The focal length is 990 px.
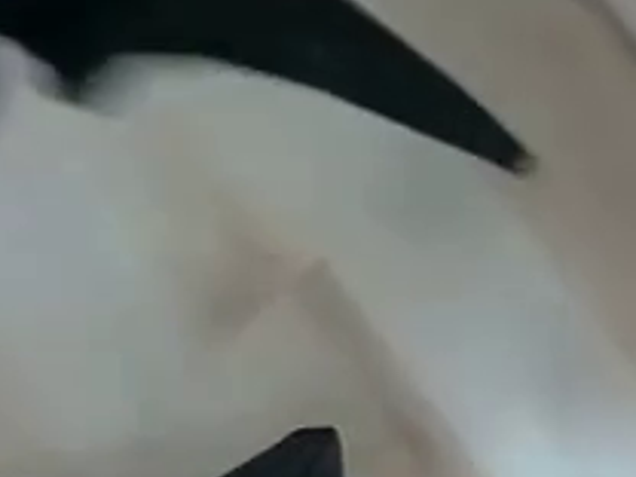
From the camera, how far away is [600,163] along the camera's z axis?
0.226 m

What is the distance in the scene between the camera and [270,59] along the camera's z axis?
13.3 centimetres

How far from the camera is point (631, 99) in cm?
22.3

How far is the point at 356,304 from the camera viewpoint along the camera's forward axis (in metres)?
0.250

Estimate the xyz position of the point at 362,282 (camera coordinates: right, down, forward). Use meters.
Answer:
(0.012, 0.011, 0.249)

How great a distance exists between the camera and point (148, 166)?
27.6cm

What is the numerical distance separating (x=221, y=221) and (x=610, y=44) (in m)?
0.107

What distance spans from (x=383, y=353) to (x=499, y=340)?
0.030 meters

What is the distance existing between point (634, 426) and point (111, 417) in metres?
0.138

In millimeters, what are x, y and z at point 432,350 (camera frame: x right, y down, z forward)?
(28, 27, 241)

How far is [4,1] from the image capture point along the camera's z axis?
114 mm

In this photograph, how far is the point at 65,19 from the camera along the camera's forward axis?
11.5cm

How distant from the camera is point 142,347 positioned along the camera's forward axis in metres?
0.274

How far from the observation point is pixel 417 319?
243 millimetres

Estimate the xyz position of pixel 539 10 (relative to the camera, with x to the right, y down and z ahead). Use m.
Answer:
(0.053, -0.054, 0.233)

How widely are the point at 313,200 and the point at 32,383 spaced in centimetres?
9.6
